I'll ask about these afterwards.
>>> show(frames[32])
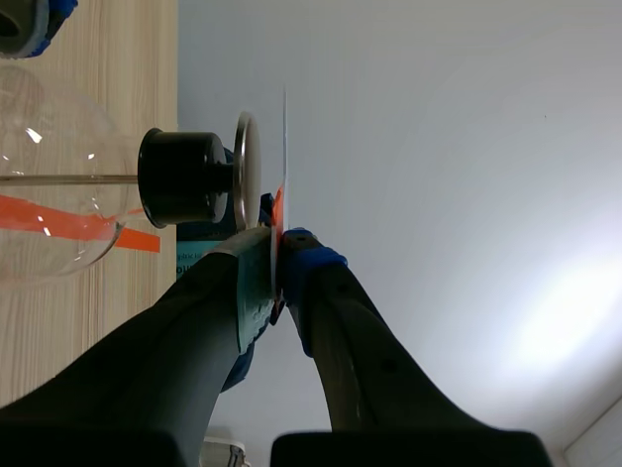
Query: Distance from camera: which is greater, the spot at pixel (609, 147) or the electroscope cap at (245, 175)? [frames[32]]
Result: That's the spot at pixel (609, 147).
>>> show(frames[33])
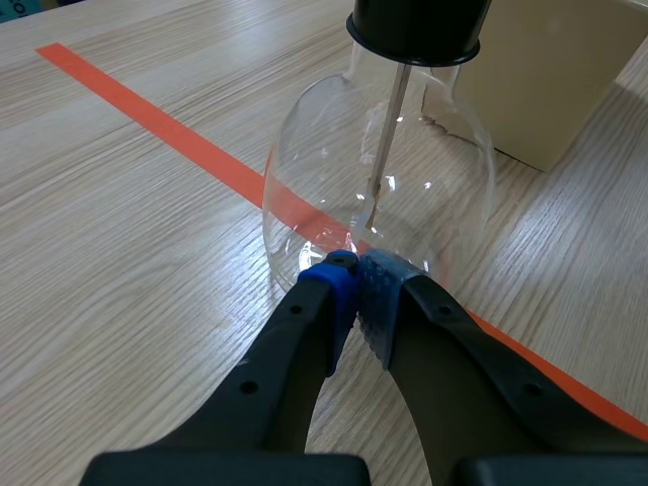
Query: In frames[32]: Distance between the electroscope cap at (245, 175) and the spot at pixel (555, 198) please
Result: It comes to 1.203 m.
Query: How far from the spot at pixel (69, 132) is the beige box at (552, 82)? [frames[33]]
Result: Straight line: 0.299 m.
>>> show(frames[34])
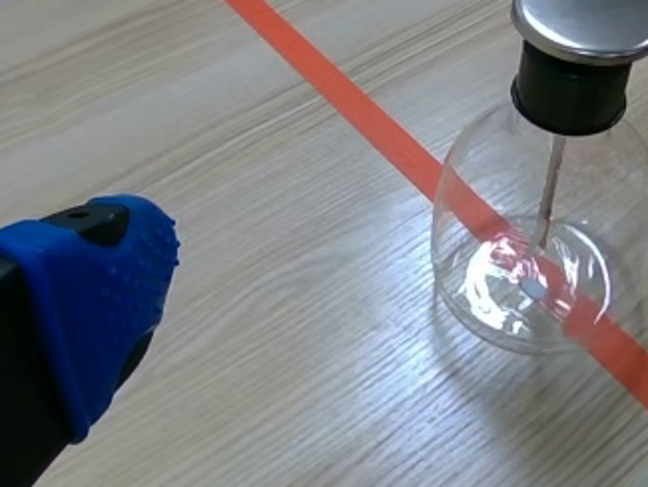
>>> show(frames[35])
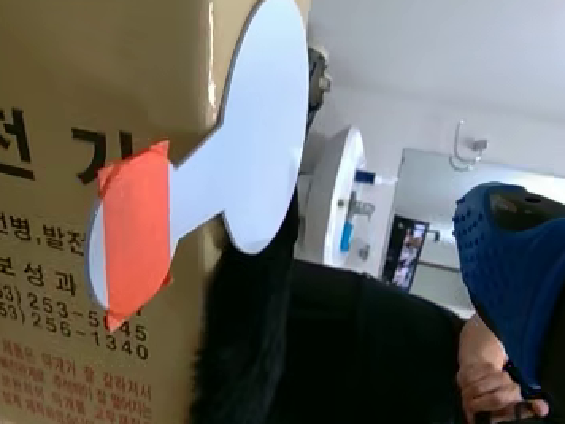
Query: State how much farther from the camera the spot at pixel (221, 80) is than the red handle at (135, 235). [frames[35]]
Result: About 0.024 m.
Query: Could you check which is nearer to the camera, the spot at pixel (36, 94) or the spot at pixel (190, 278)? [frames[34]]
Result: The spot at pixel (190, 278) is nearer.
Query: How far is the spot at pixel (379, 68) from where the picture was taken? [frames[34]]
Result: 0.452 m or so.
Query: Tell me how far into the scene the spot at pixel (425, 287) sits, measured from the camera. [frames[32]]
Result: Close to 1.328 m.
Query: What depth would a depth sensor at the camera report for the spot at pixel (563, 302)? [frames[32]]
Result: That's 1.374 m.
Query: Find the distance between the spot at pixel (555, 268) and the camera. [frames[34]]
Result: That's 0.297 m.
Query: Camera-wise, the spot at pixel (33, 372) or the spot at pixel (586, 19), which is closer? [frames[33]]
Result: That's the spot at pixel (33, 372).
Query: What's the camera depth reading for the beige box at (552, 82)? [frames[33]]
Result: 0.229 m, roughly.
